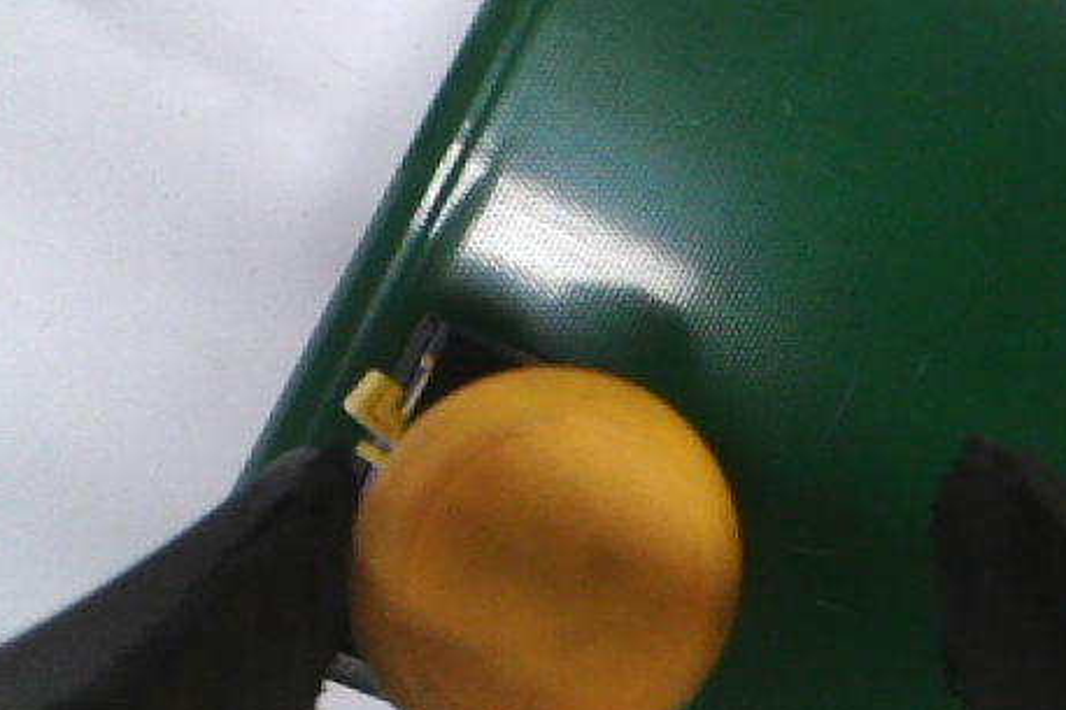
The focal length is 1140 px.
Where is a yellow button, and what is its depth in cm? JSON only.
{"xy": [548, 576], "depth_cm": 11.4}
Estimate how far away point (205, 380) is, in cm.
24.0
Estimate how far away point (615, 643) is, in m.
0.116
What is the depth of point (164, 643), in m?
0.079
